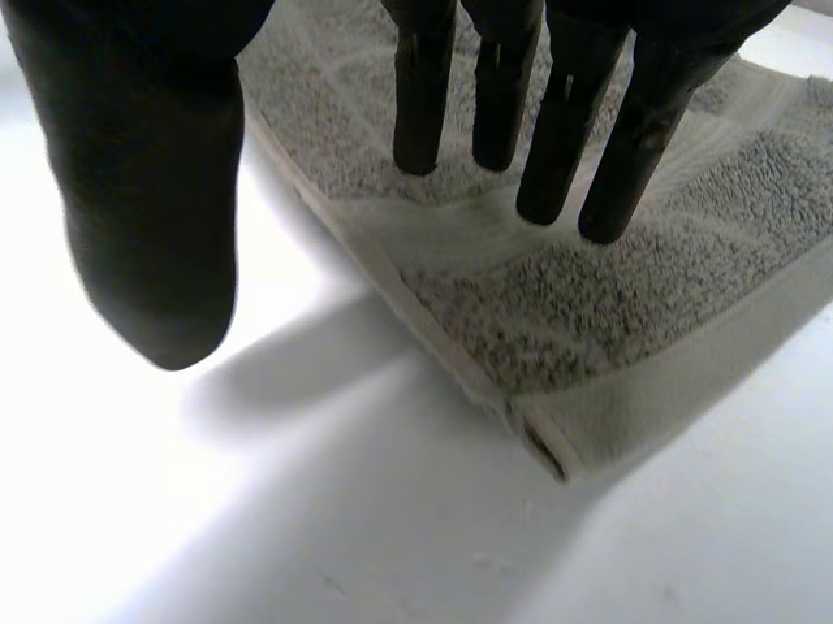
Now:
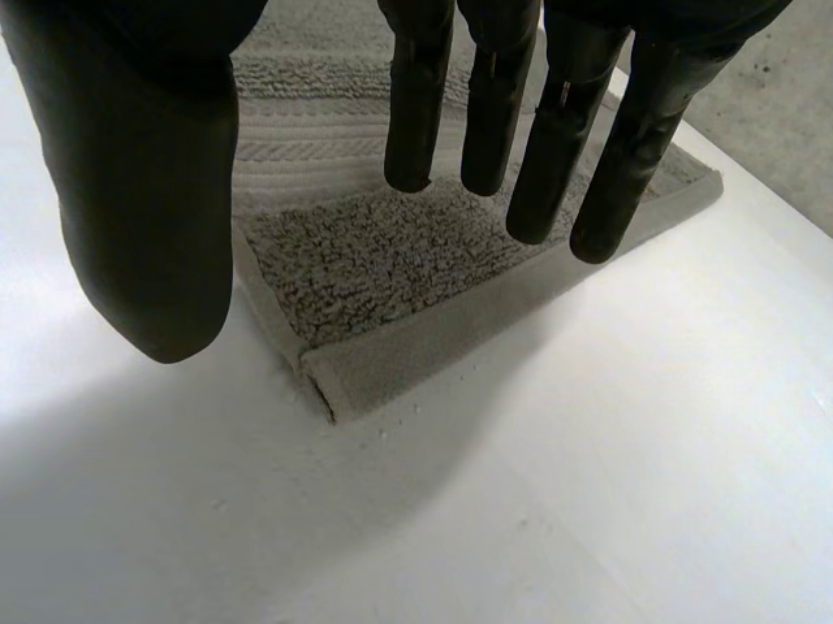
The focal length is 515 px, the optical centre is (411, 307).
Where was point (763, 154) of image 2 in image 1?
out of view
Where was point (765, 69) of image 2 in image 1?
out of view
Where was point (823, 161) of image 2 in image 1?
out of view
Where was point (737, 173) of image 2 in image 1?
out of view
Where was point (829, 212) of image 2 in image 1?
out of view
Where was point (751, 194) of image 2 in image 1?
out of view
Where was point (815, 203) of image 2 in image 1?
out of view
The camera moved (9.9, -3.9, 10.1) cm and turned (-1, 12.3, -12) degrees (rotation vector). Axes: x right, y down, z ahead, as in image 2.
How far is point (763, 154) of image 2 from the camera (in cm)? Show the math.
Same point in image 1: out of view, so can't triangulate
Estimated depth: about 52.3 cm
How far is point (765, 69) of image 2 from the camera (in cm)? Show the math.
Same point in image 1: out of view, so can't triangulate
Estimated depth: about 49.9 cm
